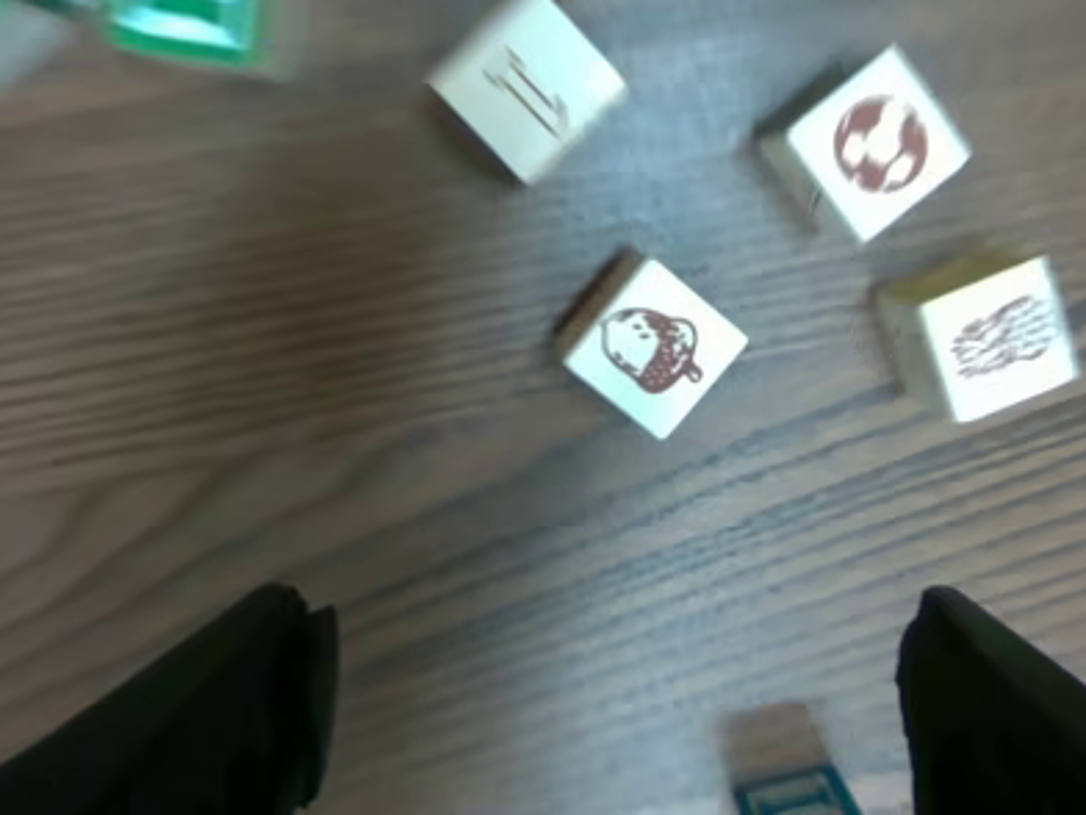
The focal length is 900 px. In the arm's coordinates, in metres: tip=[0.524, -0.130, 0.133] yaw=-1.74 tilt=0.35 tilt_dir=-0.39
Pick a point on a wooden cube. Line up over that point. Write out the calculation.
Wooden cube: pixel (524, 81)
Where the gripper would land: (540, 387)
Offset right in the image ≈ -0.005 m
Offset up in the image ≈ 0.071 m
Image right, in the arm's axes = (cos(yaw), sin(yaw)) = (cos(-1.74), sin(-1.74)) = (-0.168, -0.986)
Image up, in the arm's axes = (-sin(yaw), cos(yaw)) = (0.986, -0.168)
Move = offset right × image right + offset up × image up = -0.005 × (-0.168, -0.986) + 0.071 × (0.986, -0.168) = (0.071, -0.007) m
New position = tip + move = (0.524, -0.130) + (0.071, -0.007) = (0.595, -0.137) m
Distance to move = √(0.071² + (-0.007)²) = 0.071 m
Already lined up (within 0.02 m)? 0.071 ≥ 0.02, so no
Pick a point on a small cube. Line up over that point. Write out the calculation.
Small cube: pixel (649, 345)
Where the gripper would land: (540, 387)
Offset right in the image ≈ 0.023 m
Offset up in the image ≈ 0.016 m
Image right, in the arm's axes = (cos(yaw), sin(yaw)) = (cos(-1.74), sin(-1.74)) = (-0.168, -0.986)
Image up, in the arm's axes = (-sin(yaw), cos(yaw)) = (0.986, -0.168)
Move = offset right × image right + offset up × image up = 0.023 × (-0.168, -0.986) + 0.016 × (0.986, -0.168) = (0.012, -0.025) m
New position = tip + move = (0.524, -0.130) + (0.012, -0.025) = (0.536, -0.155) m
Distance to move = √(0.012² + (-0.025)²) = 0.028 m
Already lined up (within 0.02 m)? 0.028 ≥ 0.02, so no
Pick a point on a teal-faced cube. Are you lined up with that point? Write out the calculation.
Teal-faced cube: pixel (200, 1)
Where the gripper would land: (540, 387)
Offset right in the image ≈ -0.070 m
Offset up in the image ≈ 0.085 m
Image right, in the arm's axes = (cos(yaw), sin(yaw)) = (cos(-1.74), sin(-1.74)) = (-0.168, -0.986)
Image up, in the arm's axes = (-sin(yaw), cos(yaw)) = (0.986, -0.168)
Move = offset right × image right + offset up × image up = -0.070 × (-0.168, -0.986) + 0.085 × (0.986, -0.168) = (0.096, 0.055) m
New position = tip + move = (0.524, -0.130) + (0.096, 0.055) = (0.620, -0.075) m
Distance to move = √(0.096² + 0.055²) = 0.111 m
Lined up (within 0.02 m)? 0.111 ≥ 0.02, so no
